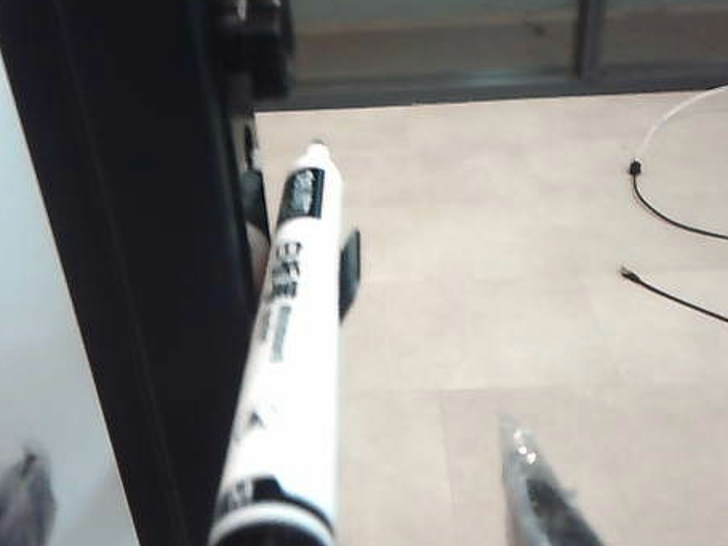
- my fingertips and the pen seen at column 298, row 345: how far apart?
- 23 mm.
